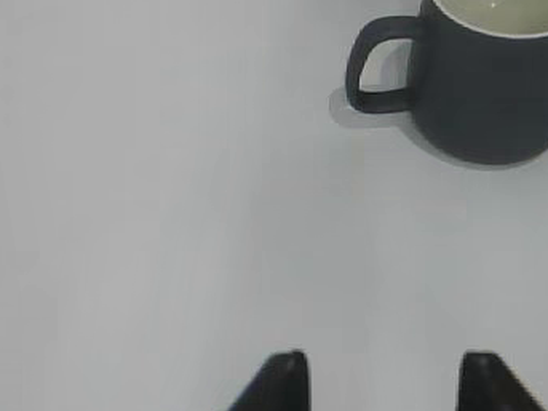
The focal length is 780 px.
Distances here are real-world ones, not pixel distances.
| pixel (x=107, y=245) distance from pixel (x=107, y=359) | 6.1 centimetres |
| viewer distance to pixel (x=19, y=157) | 41.7 centimetres |
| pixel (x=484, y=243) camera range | 36.0 centimetres |
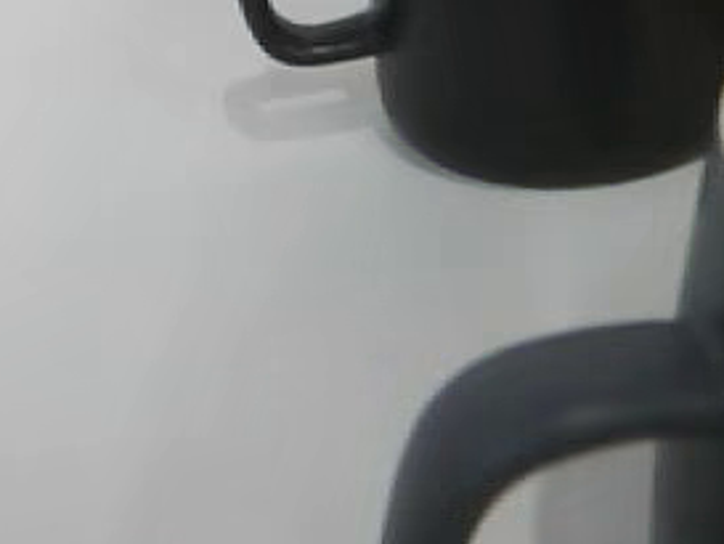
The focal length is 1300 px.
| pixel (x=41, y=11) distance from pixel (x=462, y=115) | 17.4 centimetres |
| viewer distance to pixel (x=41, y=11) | 40.0 centimetres |
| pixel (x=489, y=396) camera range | 12.4 centimetres |
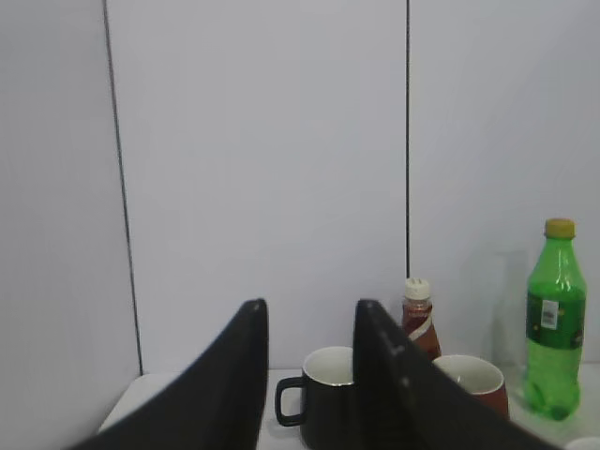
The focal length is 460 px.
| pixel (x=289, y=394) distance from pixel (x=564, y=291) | 36.0 centimetres |
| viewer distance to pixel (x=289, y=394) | 61.7 centimetres |
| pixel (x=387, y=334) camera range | 9.6 centimetres |
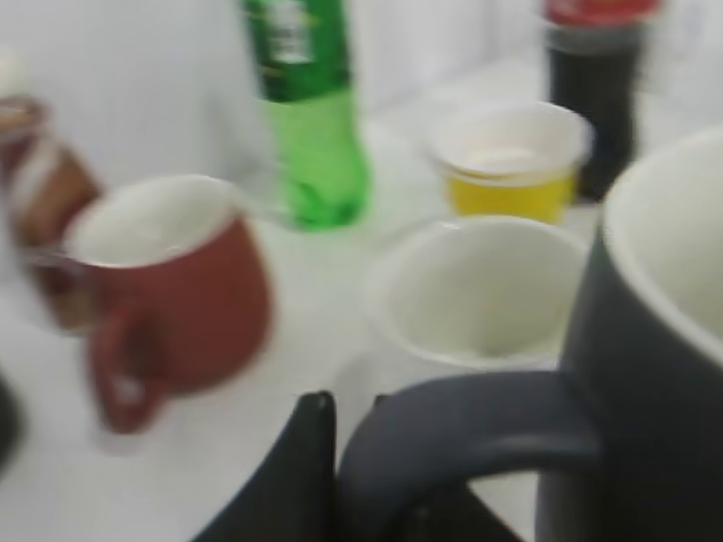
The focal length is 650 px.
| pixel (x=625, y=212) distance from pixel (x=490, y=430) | 3.8 centimetres |
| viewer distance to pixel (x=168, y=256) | 28.1 centimetres |
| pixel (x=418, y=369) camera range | 21.2 centimetres |
